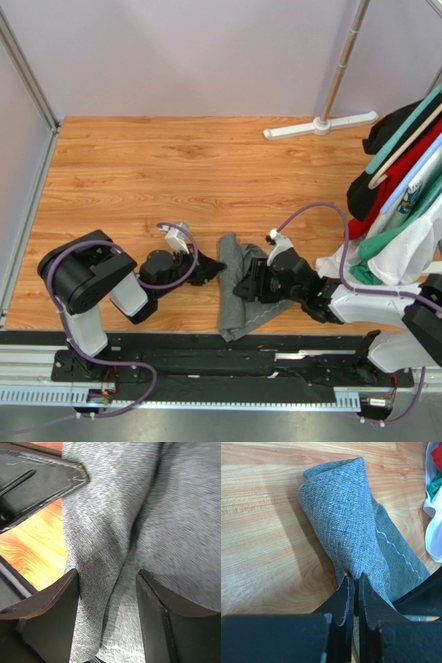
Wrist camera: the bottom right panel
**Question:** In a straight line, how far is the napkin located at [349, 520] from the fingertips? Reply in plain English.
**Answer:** Distance is 4.4 centimeters.

